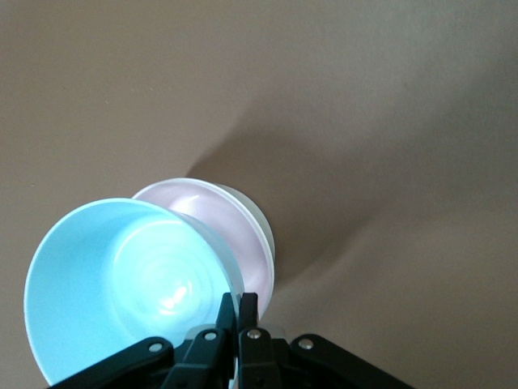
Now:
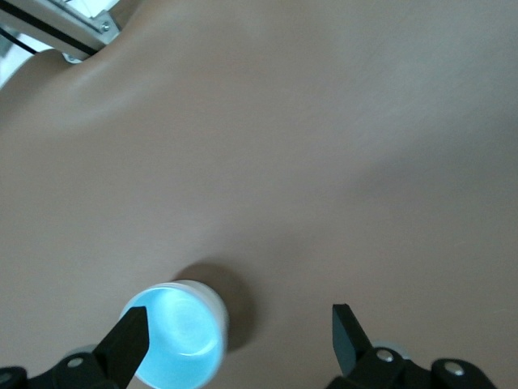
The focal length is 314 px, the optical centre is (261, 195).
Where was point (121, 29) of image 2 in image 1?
out of view
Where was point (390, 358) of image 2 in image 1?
on the gripper
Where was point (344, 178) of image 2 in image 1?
out of view
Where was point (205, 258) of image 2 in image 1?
[218, 142]
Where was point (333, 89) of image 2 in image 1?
out of view
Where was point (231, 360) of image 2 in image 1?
[304, 292]
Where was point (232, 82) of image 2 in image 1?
out of view
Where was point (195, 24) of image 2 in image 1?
out of view
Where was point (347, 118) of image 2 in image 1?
out of view
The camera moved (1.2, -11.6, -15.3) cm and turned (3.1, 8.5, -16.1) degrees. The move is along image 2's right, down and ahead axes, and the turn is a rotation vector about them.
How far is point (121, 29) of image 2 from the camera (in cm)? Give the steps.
In image 1: out of view, so can't triangulate
Estimated depth ≈ 38.9 cm
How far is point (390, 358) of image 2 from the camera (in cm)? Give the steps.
In image 1: it moves with the camera, so can't triangulate
Estimated depth ≈ 10.1 cm
